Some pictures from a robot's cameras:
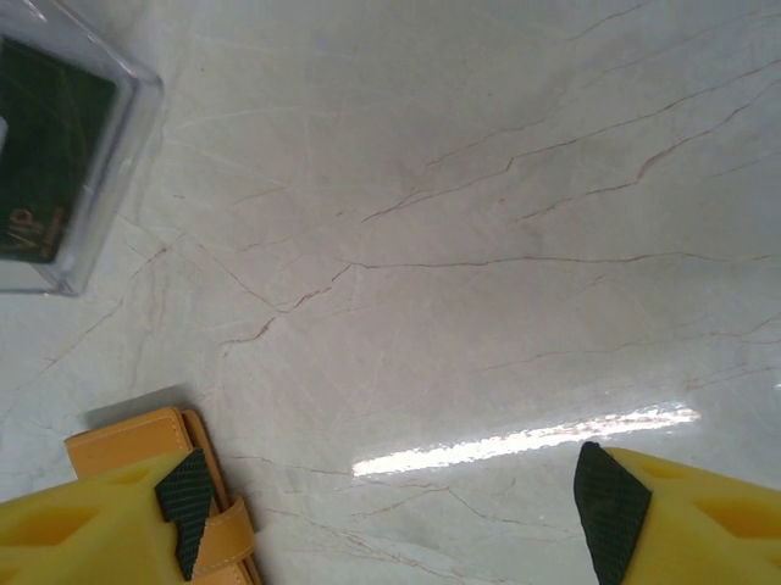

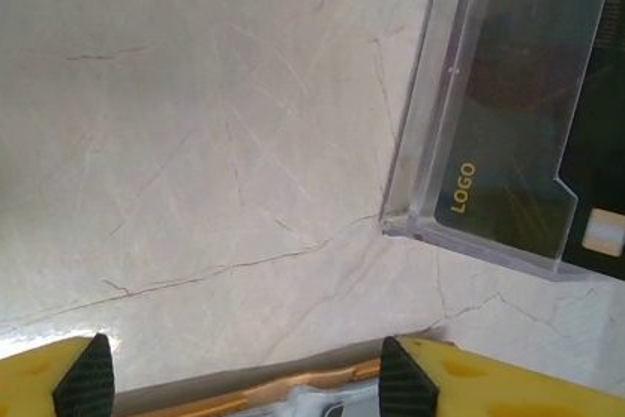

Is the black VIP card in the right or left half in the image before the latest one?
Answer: left
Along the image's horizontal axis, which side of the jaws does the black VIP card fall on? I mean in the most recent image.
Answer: right
